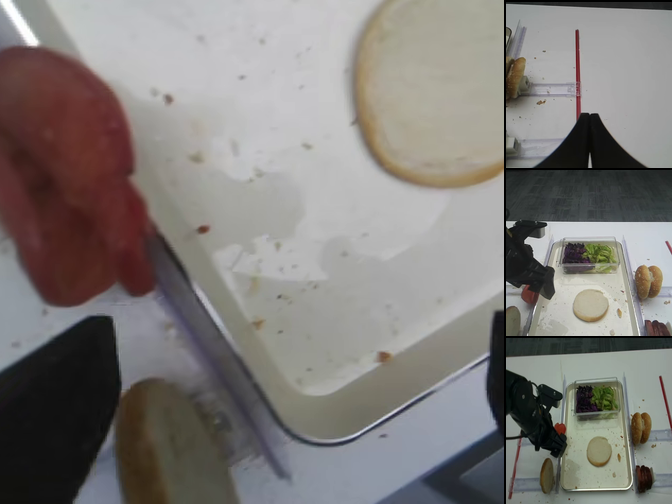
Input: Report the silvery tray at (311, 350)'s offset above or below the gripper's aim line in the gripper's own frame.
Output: down 7.0cm
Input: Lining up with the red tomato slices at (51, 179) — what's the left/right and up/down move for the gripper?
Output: left 8.0cm and up 2.4cm
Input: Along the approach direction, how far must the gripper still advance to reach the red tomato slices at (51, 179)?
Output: 5.9cm
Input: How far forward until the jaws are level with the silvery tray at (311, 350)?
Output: 10.1cm
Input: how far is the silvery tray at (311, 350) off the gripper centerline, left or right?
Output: right 0.4cm
